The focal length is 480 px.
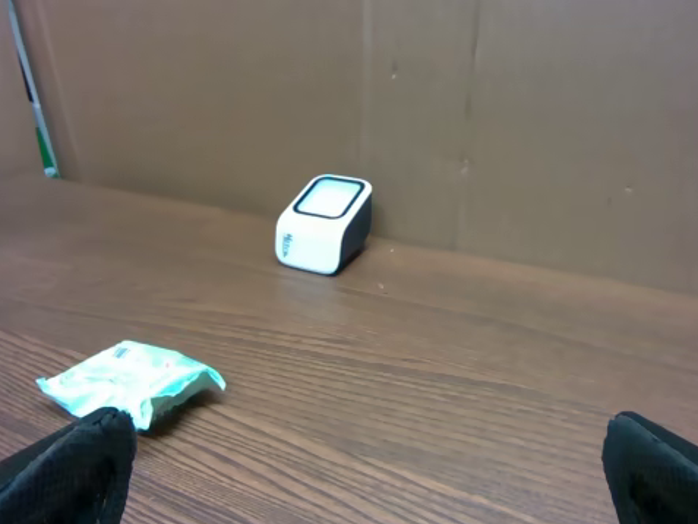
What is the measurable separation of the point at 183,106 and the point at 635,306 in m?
0.711

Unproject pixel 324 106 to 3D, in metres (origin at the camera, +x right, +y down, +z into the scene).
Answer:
(-0.033, -0.215, 0.657)

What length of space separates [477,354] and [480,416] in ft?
0.265

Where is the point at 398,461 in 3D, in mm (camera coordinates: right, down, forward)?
(34, 135, 319)

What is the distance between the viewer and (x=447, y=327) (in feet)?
1.538

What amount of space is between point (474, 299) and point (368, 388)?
0.190m

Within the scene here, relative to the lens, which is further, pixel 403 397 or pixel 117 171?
pixel 117 171

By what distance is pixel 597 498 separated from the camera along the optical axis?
289mm

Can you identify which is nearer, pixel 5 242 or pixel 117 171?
pixel 5 242

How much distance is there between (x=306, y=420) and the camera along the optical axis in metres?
0.356

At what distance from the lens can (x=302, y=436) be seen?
34.1 centimetres

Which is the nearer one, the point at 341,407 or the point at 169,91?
the point at 341,407

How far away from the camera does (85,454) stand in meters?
0.085

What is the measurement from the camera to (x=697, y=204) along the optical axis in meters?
0.489

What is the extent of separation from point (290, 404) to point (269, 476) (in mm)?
66

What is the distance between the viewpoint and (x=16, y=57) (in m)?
0.972

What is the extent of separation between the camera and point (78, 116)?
2.994 ft
